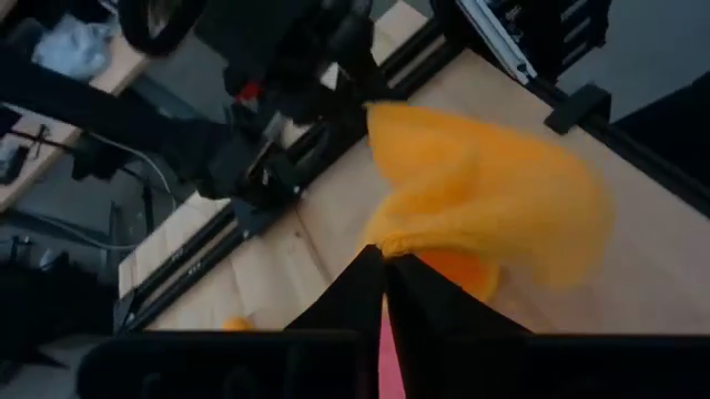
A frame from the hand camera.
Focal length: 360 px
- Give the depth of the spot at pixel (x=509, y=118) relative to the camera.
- 419 millimetres
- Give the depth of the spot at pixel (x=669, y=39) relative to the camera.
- 1014 millimetres
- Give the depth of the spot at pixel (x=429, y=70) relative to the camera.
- 497 millimetres
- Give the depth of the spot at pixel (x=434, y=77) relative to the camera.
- 499 millimetres
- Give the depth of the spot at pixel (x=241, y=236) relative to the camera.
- 561 millimetres
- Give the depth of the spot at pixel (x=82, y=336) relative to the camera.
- 1839 millimetres
